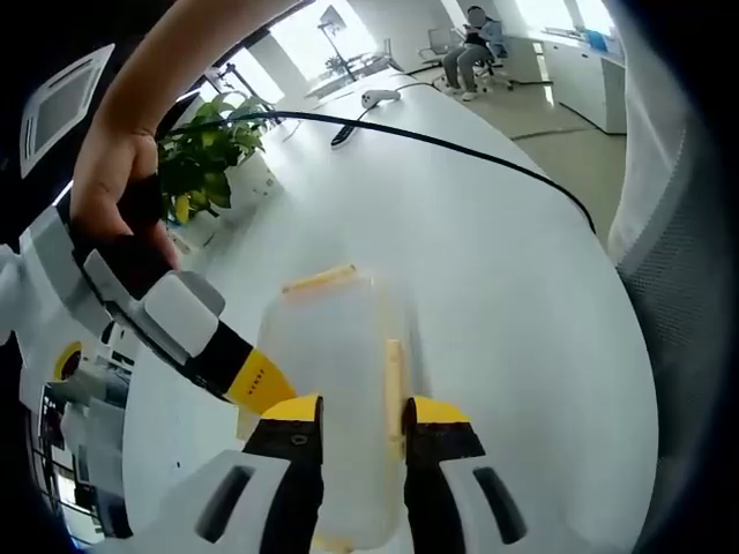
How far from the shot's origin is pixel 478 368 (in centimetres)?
16.1

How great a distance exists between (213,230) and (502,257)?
730 millimetres

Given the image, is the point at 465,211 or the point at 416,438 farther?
the point at 465,211

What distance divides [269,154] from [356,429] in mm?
1072

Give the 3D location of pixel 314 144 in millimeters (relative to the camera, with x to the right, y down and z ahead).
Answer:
(-151, -418, 625)

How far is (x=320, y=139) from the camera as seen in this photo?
0.633m

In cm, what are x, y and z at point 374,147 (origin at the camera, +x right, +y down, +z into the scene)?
(1.8, -27.6, 42.9)

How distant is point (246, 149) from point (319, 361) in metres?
0.510

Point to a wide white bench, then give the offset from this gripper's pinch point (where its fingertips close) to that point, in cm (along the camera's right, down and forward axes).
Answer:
(497, 267), offset (11.9, -6.7, 7.1)

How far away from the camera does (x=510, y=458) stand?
11.3 centimetres

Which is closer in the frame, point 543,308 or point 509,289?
point 543,308

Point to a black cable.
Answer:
(462,148)

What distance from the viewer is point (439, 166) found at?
305mm

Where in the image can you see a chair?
(499, 51)

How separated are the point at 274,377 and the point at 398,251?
7.51 inches

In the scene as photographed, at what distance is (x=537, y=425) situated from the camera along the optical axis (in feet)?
0.382

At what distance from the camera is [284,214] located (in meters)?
0.437

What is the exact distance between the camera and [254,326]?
303 millimetres

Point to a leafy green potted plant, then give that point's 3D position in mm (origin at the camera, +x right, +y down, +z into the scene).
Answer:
[214,144], at (-318, -296, 375)

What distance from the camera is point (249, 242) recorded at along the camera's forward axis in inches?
17.61
